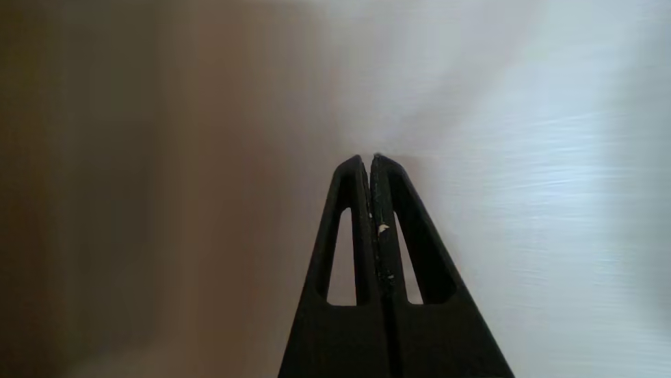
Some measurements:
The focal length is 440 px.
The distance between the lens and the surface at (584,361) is 21.1 cm.
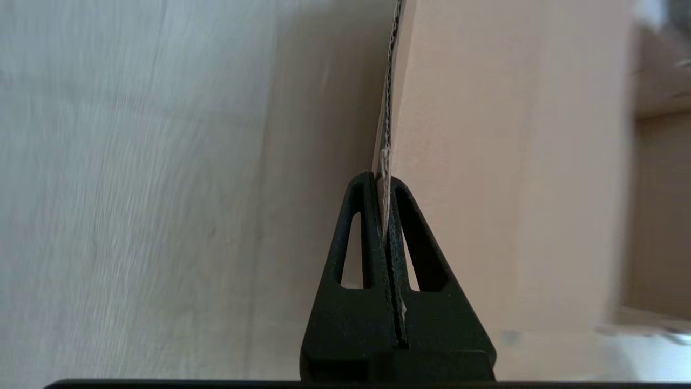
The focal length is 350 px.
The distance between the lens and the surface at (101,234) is 28.7 cm.
